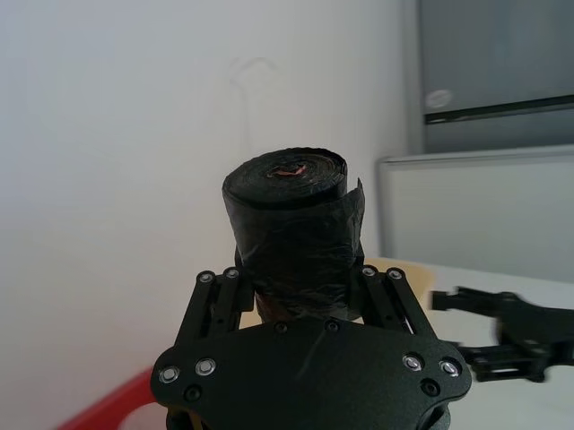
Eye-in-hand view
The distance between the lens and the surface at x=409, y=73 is 1.01 m.
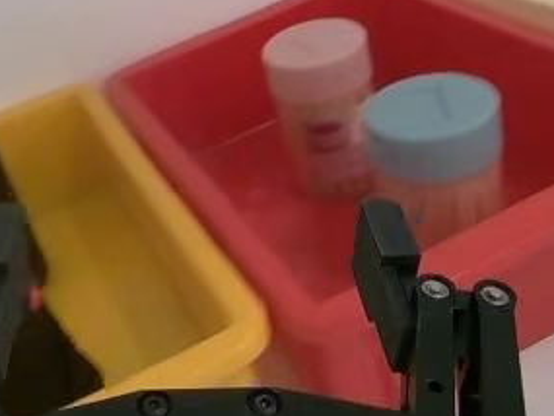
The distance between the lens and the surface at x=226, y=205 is 0.32 m.
